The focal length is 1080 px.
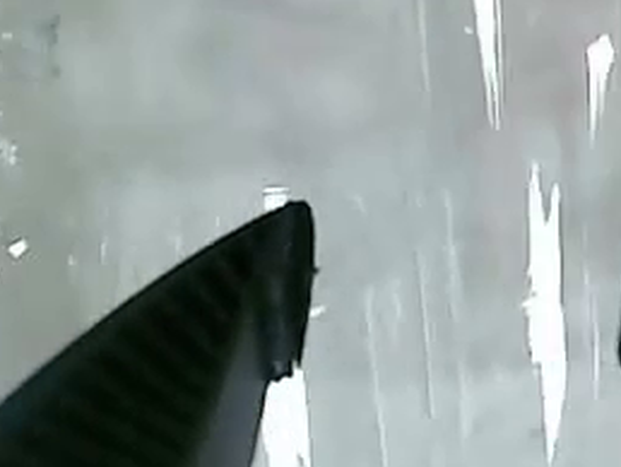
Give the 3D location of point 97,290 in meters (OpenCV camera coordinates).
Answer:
(-0.037, 0.010, 0.195)

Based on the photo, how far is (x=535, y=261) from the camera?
194 millimetres

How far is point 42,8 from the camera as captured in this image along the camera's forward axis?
0.573ft

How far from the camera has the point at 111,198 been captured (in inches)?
7.38

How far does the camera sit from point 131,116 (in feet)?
0.60

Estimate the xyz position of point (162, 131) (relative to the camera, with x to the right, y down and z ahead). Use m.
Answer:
(-0.025, -0.017, 0.183)

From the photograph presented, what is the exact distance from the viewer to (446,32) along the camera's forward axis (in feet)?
0.58

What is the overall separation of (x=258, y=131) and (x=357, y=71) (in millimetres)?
20

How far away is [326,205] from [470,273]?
2.9cm

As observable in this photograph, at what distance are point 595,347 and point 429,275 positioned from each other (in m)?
0.03

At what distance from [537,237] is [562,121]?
0.02 meters

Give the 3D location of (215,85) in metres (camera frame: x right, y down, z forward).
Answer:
(-0.016, -0.025, 0.180)

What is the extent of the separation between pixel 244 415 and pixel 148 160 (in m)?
0.08

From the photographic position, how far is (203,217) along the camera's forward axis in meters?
0.19

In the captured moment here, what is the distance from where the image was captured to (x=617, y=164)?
186 millimetres

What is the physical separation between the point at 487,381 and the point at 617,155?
0.05 metres

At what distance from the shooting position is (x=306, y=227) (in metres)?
0.14

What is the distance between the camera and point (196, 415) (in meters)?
0.10
